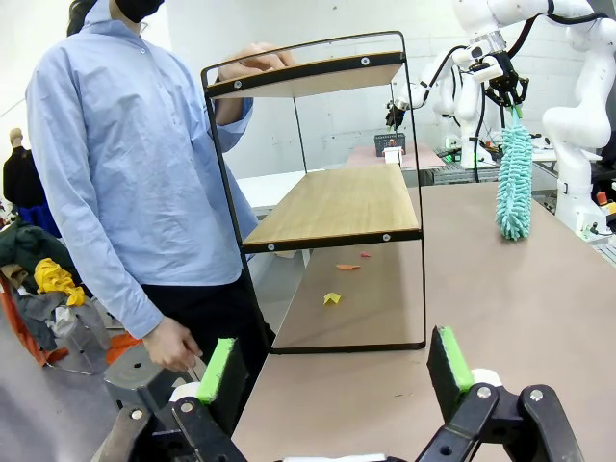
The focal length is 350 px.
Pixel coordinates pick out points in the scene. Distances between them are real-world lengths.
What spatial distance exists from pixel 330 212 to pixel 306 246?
82 millimetres

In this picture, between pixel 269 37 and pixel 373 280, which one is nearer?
pixel 373 280

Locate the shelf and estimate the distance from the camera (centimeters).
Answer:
(332, 204), 47.7 centimeters

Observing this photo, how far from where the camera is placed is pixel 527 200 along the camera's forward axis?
61.4cm

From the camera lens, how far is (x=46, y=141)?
1.251 feet

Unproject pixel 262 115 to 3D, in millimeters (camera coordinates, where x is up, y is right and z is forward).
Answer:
(1280, -510, 3136)

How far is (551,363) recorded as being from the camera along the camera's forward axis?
0.327 metres

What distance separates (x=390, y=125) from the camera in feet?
7.075

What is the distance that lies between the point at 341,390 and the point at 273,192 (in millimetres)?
1110

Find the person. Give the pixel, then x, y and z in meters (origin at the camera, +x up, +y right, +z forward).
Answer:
[126,164], at (0.135, -0.303, 0.490)

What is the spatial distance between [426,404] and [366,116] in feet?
11.284

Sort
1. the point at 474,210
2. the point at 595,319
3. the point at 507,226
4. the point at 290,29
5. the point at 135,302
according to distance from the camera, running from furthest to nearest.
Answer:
the point at 290,29, the point at 474,210, the point at 507,226, the point at 135,302, the point at 595,319

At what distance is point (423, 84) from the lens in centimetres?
177.5

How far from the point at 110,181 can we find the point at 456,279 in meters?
0.586

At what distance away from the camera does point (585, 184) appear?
0.778 m

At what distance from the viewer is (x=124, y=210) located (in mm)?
508

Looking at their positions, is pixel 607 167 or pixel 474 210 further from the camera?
pixel 607 167

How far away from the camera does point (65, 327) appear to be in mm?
1496

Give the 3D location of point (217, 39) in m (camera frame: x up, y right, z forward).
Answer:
(1.545, -0.729, 2.183)
